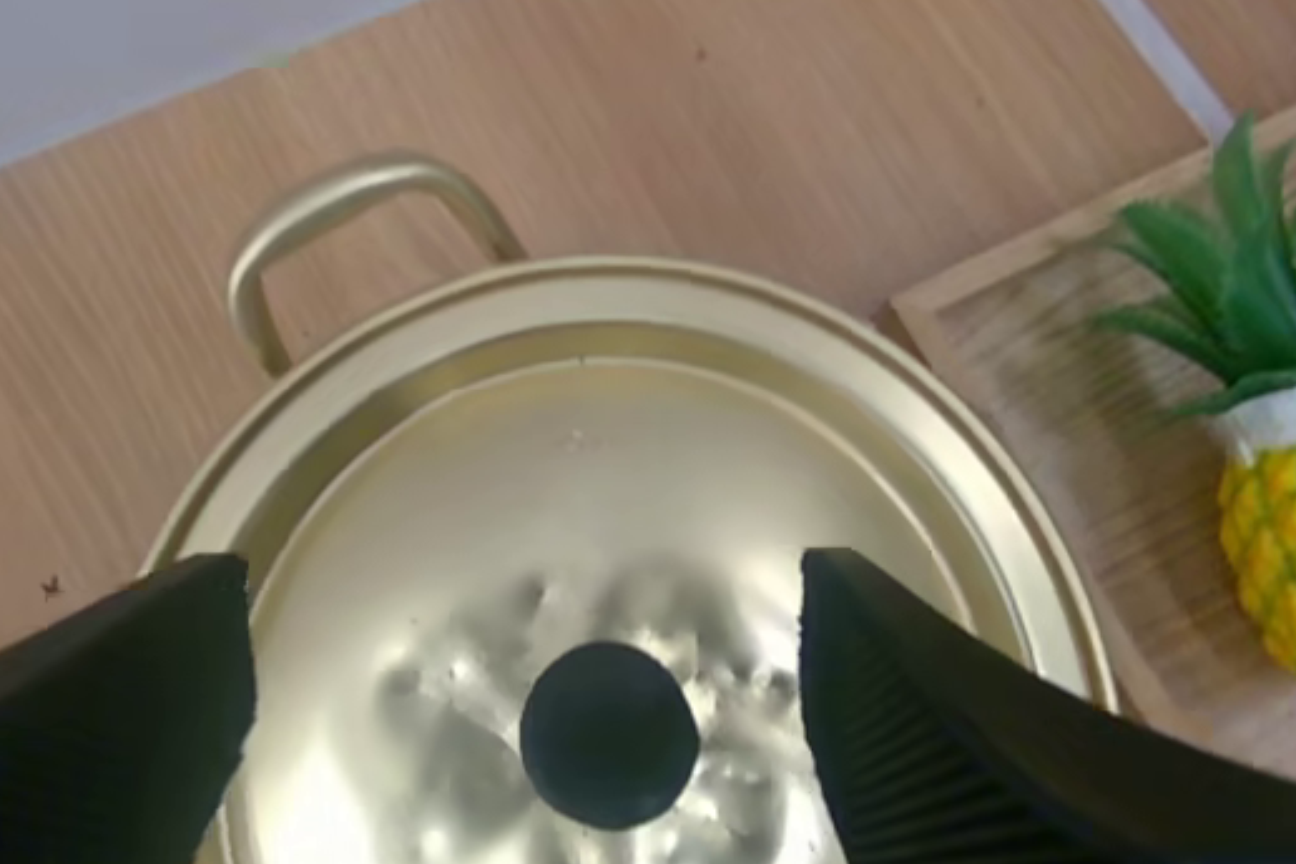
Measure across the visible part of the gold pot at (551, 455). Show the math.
True size ≈ 16.0 cm
Edges: (154, 552), (1063, 552)
Size in pixels = 1063 − 154 = 909 px
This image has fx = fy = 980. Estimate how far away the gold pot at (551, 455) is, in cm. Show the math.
Distance from the camera = focal length × true size / size in pixels = 980 × 16.0 / 909 = 17.2 cm
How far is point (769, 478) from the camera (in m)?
0.180
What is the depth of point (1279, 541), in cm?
20.5
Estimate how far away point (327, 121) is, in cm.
27.6
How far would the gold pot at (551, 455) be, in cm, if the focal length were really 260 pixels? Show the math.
Distance from the camera = focal length × true size / size in pixels = 260 × 16.0 / 909 = 4.6 cm
